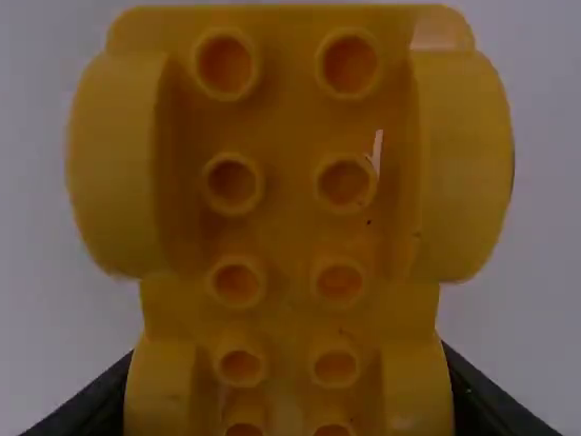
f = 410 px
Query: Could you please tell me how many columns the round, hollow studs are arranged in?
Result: Two columns
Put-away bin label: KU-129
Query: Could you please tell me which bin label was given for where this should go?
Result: KU-129
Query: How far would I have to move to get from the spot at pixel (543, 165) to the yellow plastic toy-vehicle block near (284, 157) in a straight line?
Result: 3.6 in
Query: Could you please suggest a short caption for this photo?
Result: Close-up of a yellow toy block
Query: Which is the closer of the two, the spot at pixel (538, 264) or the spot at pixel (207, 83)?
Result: the spot at pixel (207, 83)
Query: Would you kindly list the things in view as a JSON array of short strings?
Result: ["yellow plastic toy block", "black gripper fingers", "plain greyish surface"]
